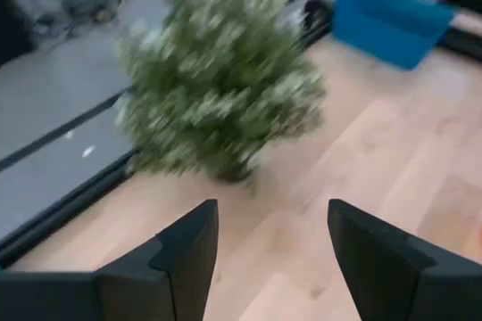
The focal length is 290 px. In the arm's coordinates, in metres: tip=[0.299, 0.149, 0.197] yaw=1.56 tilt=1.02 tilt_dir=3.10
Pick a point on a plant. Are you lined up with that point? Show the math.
Plant: at (220, 85)
Where the gripper would land if it went straight down: (250, 319)
Error right in the image ≈ -0.030 m
Error up in the image ≈ 0.121 m
Image right, in the arm's axes = (cos(yaw), sin(yaw)) = (cos(1.56), sin(1.56)) = (0.011, 1.000)
Image up, in the arm's axes = (-sin(yaw), cos(yaw)) = (-1.000, 0.011)
Move = error right * image right + error up * image up = -0.030 * (0.011, 1.000) + 0.121 * (-1.000, 0.011) = (-0.121, -0.029) m
Target = tip + move = (0.299, 0.149) + (-0.121, -0.029) = (0.178, 0.120) m
Distance to move = sqrt((-0.121)^2 + (-0.029)^2) = 0.124 m
Lined up (within 0.02 m)? 0.124 >= 0.02, so no
